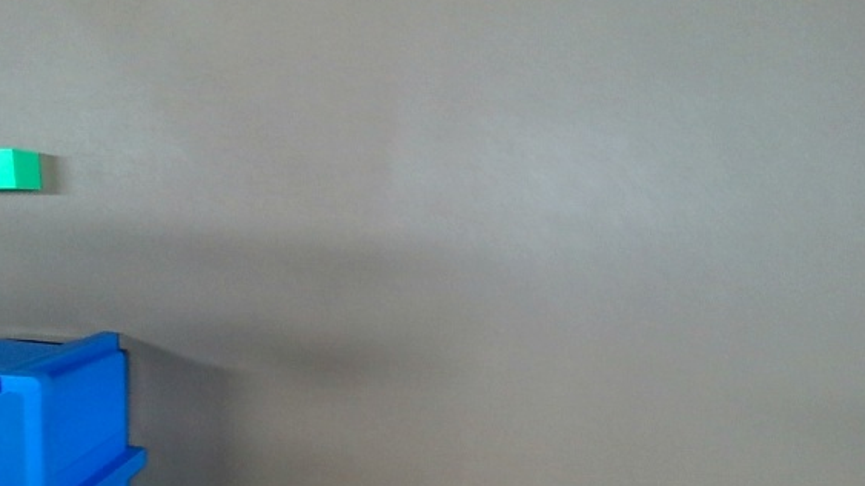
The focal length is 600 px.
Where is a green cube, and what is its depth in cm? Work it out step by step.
Pixel: (5, 166)
Edge pixels: (9, 149), (9, 189)
Apparent span = 189 - 149 = 40 px
Actual span ≈ 3.5 cm
Depth = focal length * actual span / apparent span = 600 * 3.5 / 40 = 52.5 cm
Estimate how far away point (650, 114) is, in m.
0.479
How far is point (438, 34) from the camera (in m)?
0.492
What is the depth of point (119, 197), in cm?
55.3
